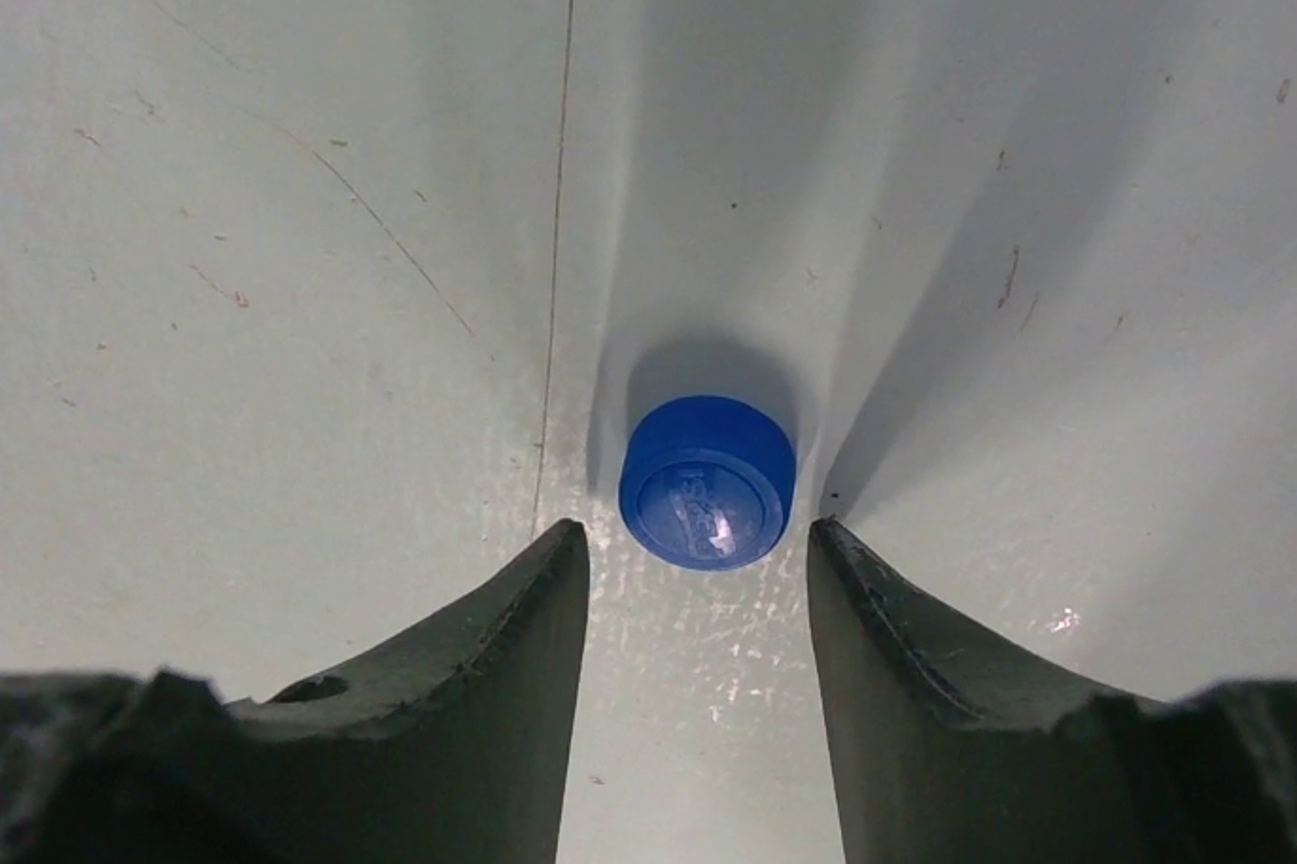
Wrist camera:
Q: Quick check: width of the small round blue plastic cap, in cm?
A: I'd say 2.8 cm.
Q: What distance is the small round blue plastic cap from the camera at, in cm?
A: Looks like 12.9 cm.
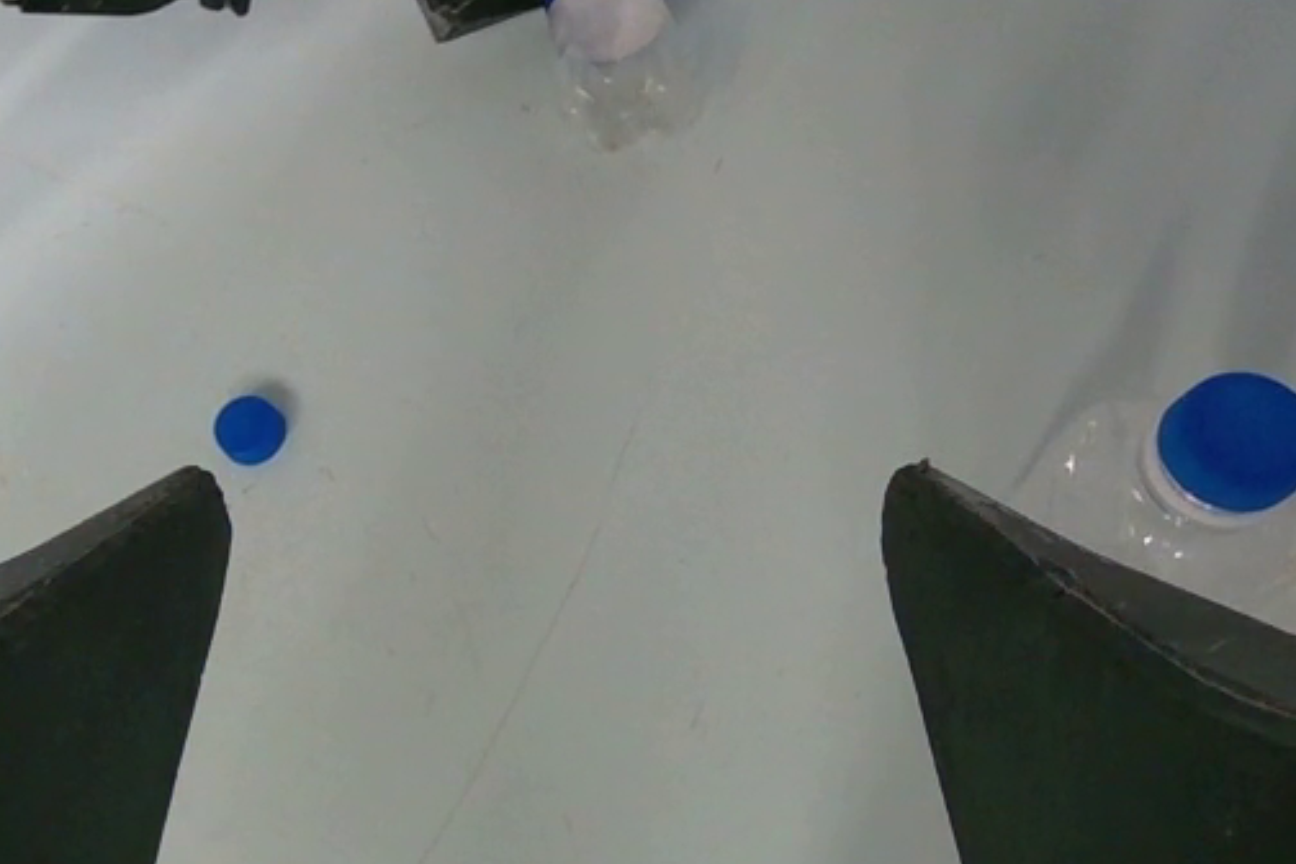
Q: What distance is the small round blue plastic cap @ <1238, 428> from the camera at, in cm?
A: Looks like 24.1 cm.
